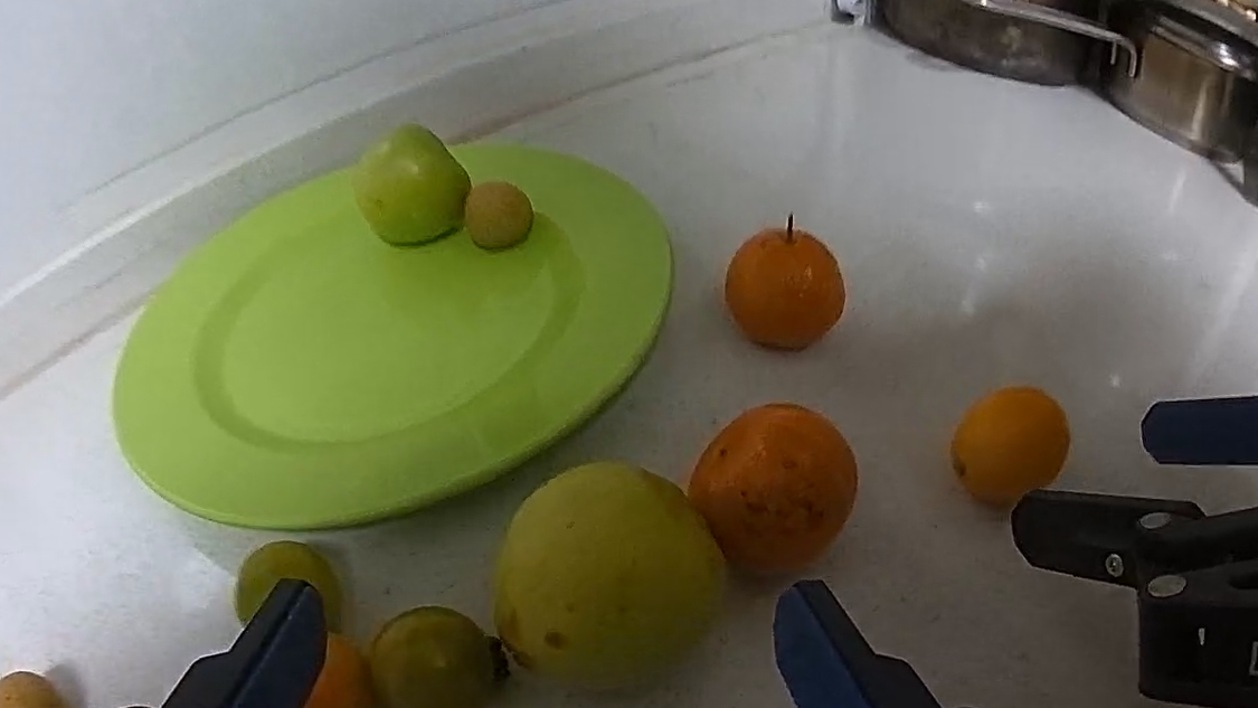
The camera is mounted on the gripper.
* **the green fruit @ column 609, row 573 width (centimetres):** 4.6
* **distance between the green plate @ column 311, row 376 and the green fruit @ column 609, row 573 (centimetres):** 15.4
